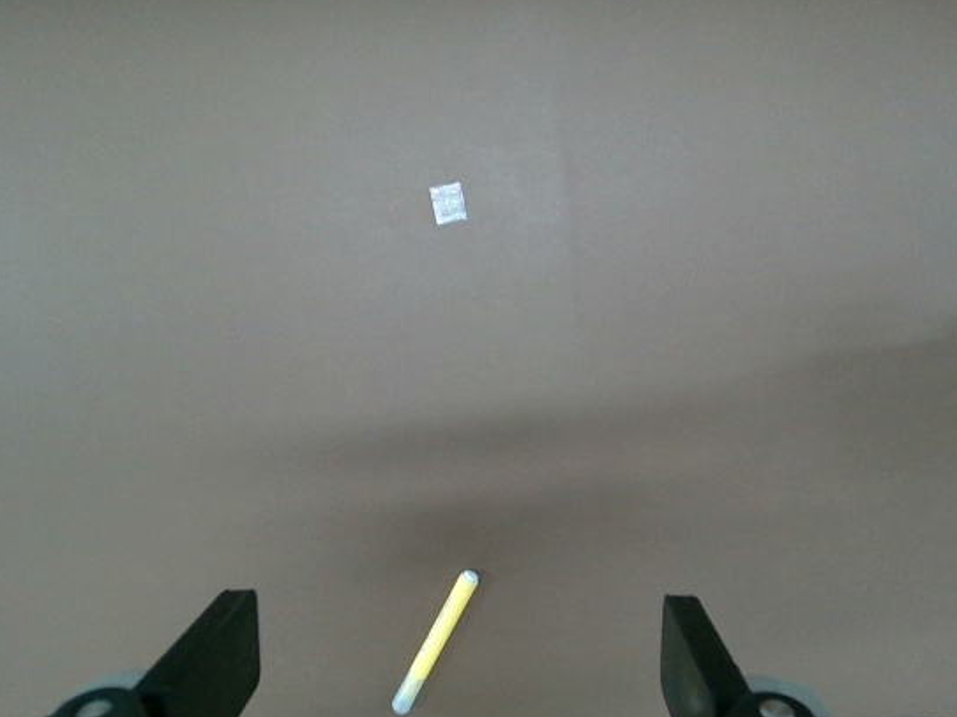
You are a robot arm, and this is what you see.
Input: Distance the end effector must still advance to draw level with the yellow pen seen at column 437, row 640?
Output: approx. 14.9 inches
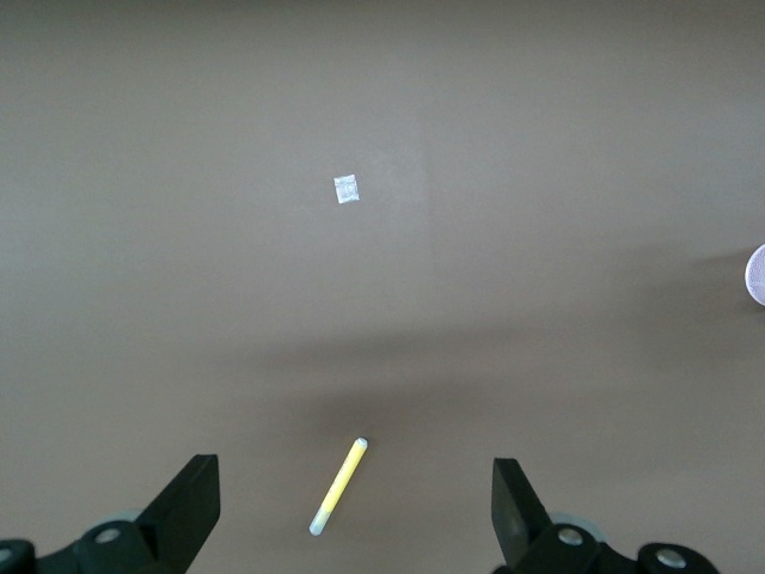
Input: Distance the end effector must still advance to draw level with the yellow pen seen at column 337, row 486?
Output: approx. 15.0 inches
